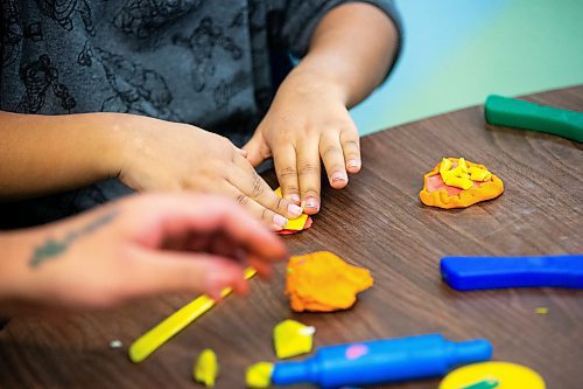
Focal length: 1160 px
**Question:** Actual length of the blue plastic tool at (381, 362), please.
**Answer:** Around 0.151 metres

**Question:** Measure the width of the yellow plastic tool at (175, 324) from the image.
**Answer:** Around 0.014 metres

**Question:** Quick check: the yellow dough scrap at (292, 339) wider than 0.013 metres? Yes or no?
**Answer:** Yes

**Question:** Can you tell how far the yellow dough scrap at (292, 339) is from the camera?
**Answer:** Around 0.825 metres

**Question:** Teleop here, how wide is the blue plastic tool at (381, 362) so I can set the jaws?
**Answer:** Around 0.027 metres

